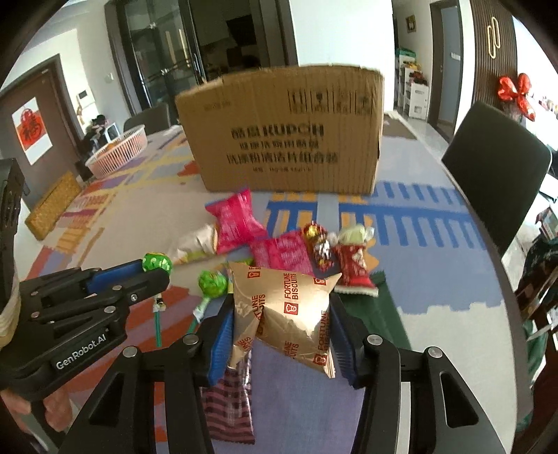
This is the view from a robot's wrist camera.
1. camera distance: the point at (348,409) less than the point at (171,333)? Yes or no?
yes
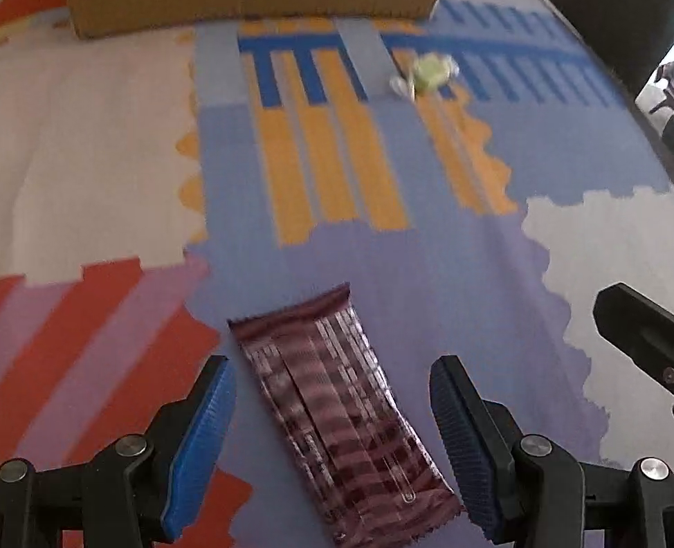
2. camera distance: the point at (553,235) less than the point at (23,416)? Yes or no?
no
